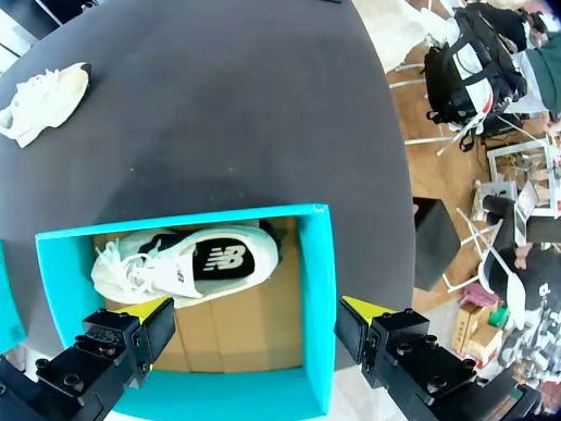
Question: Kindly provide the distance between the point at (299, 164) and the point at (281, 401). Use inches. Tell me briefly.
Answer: approx 14.9 inches

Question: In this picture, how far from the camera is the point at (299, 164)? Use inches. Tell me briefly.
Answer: Roughly 14.2 inches from the viewpoint.

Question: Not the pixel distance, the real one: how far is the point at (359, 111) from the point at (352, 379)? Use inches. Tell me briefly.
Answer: roughly 62.5 inches

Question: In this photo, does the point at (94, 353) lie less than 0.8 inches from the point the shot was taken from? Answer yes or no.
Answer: no

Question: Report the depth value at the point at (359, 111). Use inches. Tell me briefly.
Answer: It's roughly 14.8 inches from the lens.

